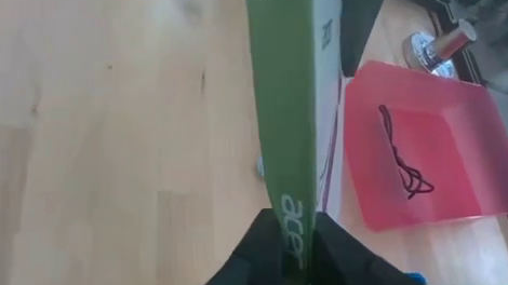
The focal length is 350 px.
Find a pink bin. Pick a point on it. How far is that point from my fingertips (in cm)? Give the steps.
Where the fingertips would meet: pixel (293, 235), depth: about 10.9 cm
Pink bin: pixel (452, 141), depth: about 53.0 cm
Forward = object depth - fingertip depth = 53.0 - 10.9 = 42.1 cm
Right of the fingertips: about 28.3 cm
Down from the fingertips: about -7.0 cm
Total distance = sqrt(forward^2 + right^2 + down^2) = sqrt(42.1^2 + 28.3^2 + (-7.0)^2) = 51.2 cm
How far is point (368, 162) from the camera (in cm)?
37.6
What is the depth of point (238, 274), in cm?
6.6
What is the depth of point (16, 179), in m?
0.246
